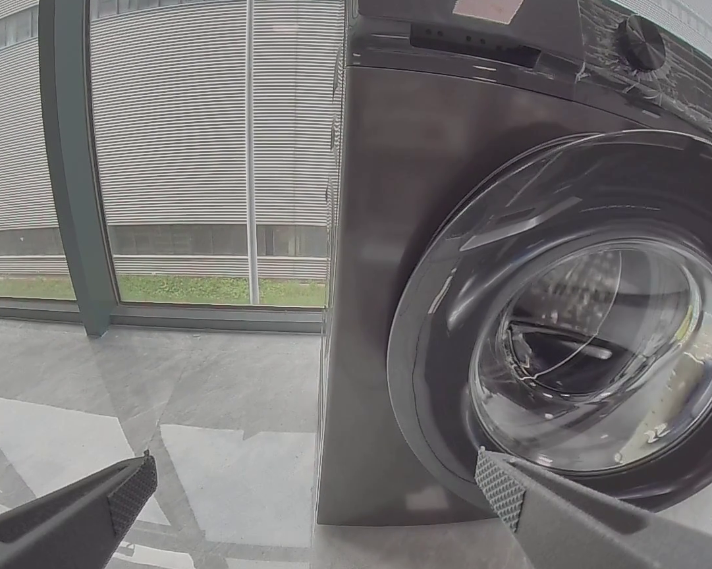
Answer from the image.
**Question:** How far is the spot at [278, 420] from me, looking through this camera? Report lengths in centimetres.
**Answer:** 80.2cm

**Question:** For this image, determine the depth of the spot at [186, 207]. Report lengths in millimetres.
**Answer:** 1013mm

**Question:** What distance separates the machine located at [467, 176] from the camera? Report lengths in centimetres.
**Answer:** 30.7cm

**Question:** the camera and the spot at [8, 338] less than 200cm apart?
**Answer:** yes

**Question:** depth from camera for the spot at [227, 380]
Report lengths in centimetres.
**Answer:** 90.8cm

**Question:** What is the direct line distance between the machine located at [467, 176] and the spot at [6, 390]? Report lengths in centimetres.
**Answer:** 125.6cm

